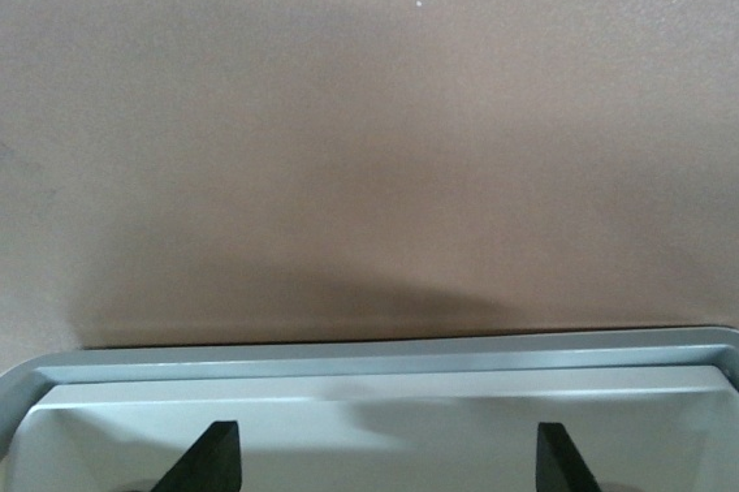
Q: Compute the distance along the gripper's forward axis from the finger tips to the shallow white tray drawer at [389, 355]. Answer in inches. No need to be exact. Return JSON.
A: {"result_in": 1}
